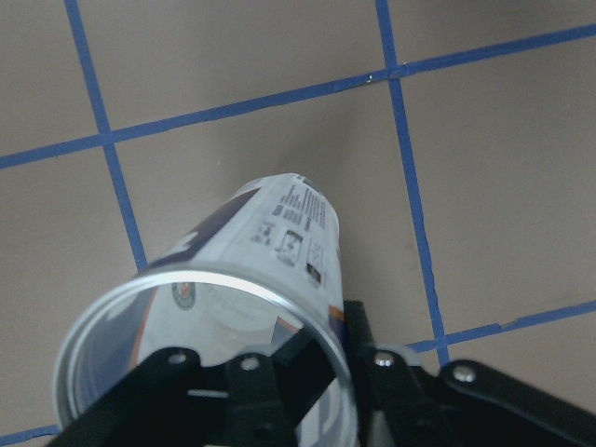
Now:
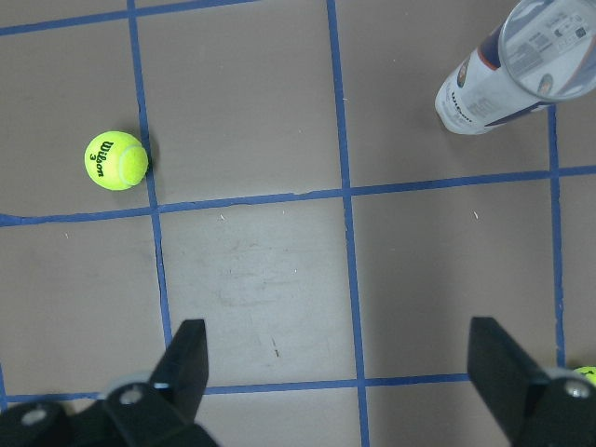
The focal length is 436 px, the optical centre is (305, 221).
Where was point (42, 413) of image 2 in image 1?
on the gripper
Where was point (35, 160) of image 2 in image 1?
out of view
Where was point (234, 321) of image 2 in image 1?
out of view
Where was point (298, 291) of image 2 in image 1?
out of view
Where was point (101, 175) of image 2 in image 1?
out of view
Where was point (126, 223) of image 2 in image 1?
out of view
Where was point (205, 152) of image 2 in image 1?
out of view
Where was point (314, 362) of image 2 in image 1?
out of view
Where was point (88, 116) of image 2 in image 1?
out of view
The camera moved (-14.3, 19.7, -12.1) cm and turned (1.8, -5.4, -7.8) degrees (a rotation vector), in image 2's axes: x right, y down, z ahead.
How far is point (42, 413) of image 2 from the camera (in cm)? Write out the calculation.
Same point in image 1: it moves with the camera, so can't triangulate
Depth by eye ≈ 9.3 cm
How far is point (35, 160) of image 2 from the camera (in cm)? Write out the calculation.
Same point in image 1: out of view, so can't triangulate
Depth by eye ≈ 55.1 cm
